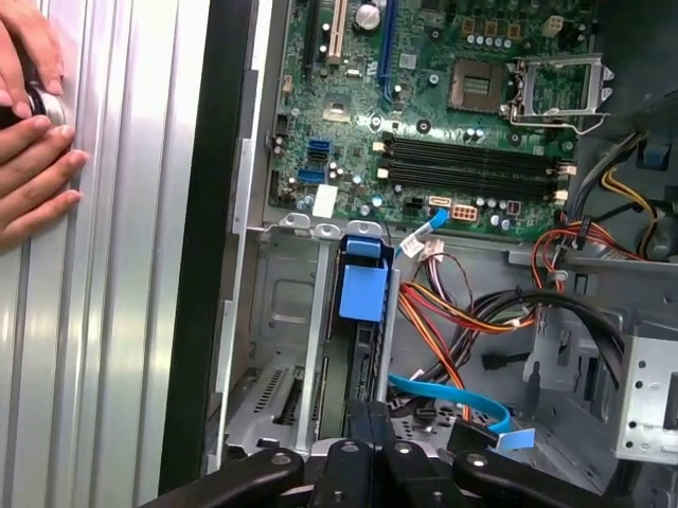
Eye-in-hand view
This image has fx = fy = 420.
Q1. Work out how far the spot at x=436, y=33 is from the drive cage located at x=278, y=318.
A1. About 10.7 inches.

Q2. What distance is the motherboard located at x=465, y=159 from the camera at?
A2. About 13.2 inches.

